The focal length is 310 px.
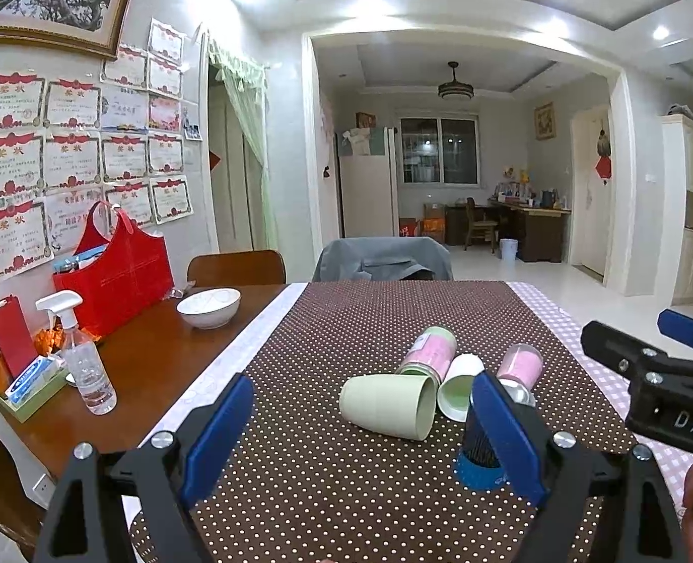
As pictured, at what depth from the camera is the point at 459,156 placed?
183.85 inches

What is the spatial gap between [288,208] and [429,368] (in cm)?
230.8

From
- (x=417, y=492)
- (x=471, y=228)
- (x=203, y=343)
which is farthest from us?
(x=471, y=228)

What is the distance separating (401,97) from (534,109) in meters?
2.223

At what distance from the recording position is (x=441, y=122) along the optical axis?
4527 millimetres

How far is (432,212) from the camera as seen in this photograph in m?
4.915

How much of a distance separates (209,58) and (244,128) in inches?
24.44

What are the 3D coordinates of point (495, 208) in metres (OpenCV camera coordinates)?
(2.371, -1.185, 4.458)

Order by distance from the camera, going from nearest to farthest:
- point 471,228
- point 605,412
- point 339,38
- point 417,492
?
point 417,492, point 605,412, point 339,38, point 471,228

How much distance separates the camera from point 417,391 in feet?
1.029

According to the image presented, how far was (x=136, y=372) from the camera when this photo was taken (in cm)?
50.4

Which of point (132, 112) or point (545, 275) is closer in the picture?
point (132, 112)

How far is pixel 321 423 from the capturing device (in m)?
0.381

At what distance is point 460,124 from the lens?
4.480 metres

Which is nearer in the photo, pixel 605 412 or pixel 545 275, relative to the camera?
pixel 605 412

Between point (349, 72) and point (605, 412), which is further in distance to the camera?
point (349, 72)

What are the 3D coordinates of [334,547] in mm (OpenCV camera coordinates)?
(-15, 240, 203)

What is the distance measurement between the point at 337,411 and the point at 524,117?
5.649 meters

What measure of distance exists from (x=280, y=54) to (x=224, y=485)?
2.906m

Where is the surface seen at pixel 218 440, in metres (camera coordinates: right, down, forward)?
(-0.041, 0.049, 0.082)

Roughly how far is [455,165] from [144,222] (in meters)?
4.823

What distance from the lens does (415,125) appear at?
181.39 inches

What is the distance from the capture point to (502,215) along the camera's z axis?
4315 millimetres
